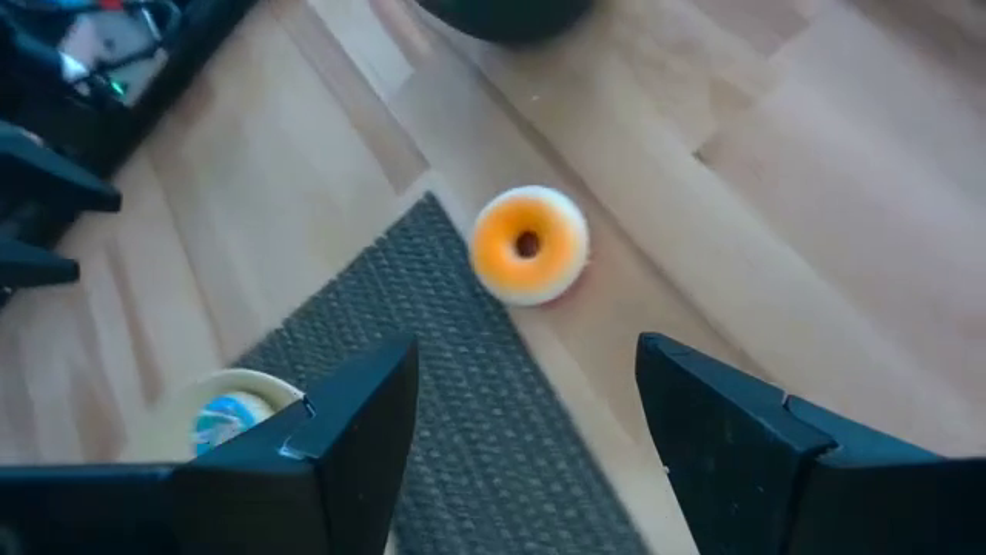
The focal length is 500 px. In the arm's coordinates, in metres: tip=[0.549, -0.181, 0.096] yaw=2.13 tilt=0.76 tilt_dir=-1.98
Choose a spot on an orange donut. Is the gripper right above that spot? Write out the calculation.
Orange donut: pixel (529, 244)
Going straight down, the gripper lands at: (638, 380)
Offset right in the image ~ -0.037 m
Offset up in the image ~ 0.055 m
Image right, in the arm's axes = (cos(yaw), sin(yaw)) = (cos(2.13), sin(2.13)) = (-0.531, 0.848)
Image up, in the arm's axes = (-sin(yaw), cos(yaw)) = (-0.848, -0.531)
Move = offset right * image right + offset up * image up = -0.037 * (-0.531, 0.848) + 0.055 * (-0.848, -0.531) = (-0.027, -0.061) m
New position = tip + move = (0.549, -0.181) + (-0.027, -0.061) = (0.522, -0.242) m
Length of the move = sqrt((-0.027)**2 + (-0.061)**2) = 0.067 m
Lined up (within 0.02 m)? 0.067 >= 0.02, so no
